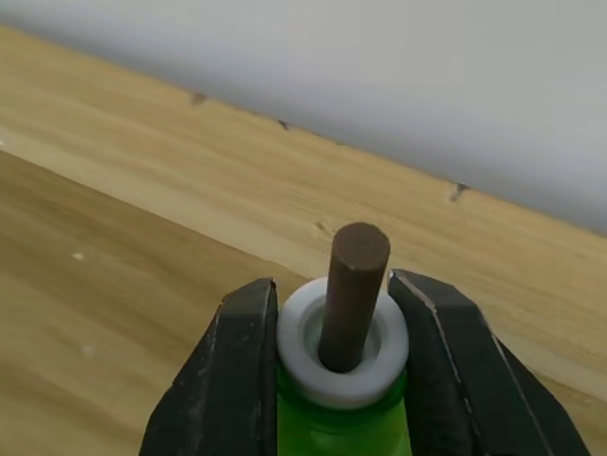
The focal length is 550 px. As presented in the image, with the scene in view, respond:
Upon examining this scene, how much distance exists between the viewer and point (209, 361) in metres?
0.071

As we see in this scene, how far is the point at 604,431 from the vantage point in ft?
0.451

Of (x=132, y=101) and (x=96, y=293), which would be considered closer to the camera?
(x=96, y=293)

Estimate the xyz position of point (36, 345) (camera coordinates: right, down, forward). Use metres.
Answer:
(-0.073, 0.032, 0.144)

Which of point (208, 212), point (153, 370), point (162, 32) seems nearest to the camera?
point (153, 370)

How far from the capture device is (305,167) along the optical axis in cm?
18.2

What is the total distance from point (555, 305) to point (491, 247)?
25mm

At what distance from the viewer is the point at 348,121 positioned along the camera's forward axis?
19.6cm

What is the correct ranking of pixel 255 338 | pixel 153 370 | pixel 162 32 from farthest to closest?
pixel 162 32, pixel 153 370, pixel 255 338

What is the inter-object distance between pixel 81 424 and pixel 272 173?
9.4 cm

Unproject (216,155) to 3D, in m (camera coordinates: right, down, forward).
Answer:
(-0.029, -0.024, 0.183)

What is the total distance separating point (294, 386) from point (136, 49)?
7.04 inches

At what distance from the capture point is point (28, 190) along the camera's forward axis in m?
0.172

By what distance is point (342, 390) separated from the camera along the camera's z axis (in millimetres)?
79

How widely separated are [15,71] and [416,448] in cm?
19.8

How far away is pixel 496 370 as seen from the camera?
0.225 ft

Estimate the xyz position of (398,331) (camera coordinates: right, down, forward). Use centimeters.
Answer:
(1.5, 1.6, 8.4)

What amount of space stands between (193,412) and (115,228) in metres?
0.113

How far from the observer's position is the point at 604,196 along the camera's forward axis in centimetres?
17.0

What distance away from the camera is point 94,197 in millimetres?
172

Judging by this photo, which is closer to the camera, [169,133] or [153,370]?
[153,370]

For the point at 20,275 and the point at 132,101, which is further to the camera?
the point at 132,101
